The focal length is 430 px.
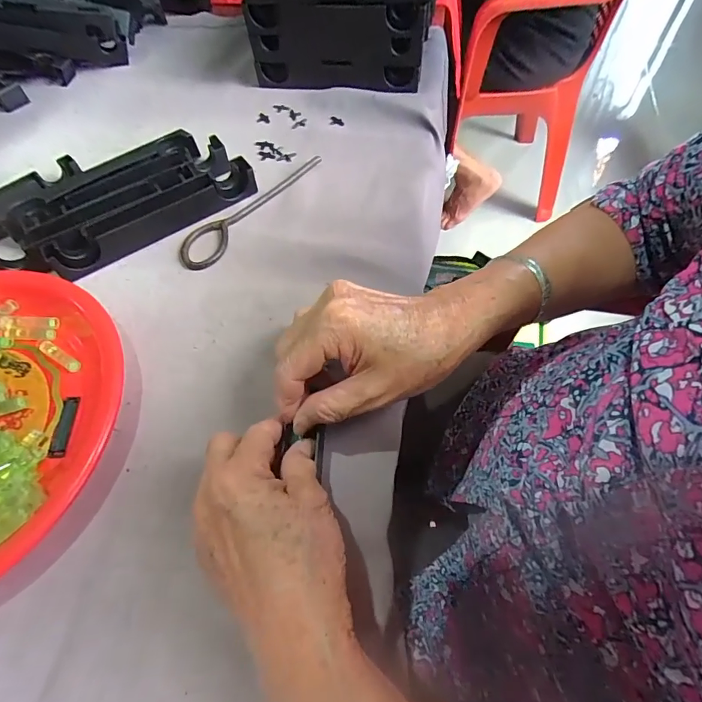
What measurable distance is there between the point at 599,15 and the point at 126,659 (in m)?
1.147

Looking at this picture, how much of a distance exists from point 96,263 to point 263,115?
26.2 cm

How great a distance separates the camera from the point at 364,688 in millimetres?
165

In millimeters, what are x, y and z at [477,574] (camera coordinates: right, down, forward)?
(92, 162, 312)

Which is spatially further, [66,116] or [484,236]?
[484,236]

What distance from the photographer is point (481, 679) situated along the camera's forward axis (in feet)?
0.966

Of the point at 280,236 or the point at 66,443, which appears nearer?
the point at 66,443

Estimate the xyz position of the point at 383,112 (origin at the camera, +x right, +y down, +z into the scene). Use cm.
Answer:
(3.7, -26.8, 48.2)

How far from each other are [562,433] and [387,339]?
5.19 inches

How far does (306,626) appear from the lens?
0.173 meters

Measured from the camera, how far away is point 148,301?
14.64 inches

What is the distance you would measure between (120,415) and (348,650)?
0.770 ft

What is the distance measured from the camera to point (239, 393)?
12.65 inches

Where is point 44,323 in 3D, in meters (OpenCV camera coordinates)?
(-0.249, -0.022, 0.348)

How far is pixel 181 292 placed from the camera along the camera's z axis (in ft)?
1.234

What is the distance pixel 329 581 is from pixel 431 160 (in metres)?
0.416

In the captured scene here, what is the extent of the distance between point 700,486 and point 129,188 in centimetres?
46.5

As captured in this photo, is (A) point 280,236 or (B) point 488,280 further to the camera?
(A) point 280,236

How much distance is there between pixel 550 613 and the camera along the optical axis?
256mm

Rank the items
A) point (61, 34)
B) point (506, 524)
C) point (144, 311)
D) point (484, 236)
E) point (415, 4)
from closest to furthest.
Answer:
1. point (506, 524)
2. point (144, 311)
3. point (415, 4)
4. point (61, 34)
5. point (484, 236)

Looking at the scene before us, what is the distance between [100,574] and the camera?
26.7cm

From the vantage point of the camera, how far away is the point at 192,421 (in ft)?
1.020

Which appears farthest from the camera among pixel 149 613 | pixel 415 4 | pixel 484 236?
pixel 484 236
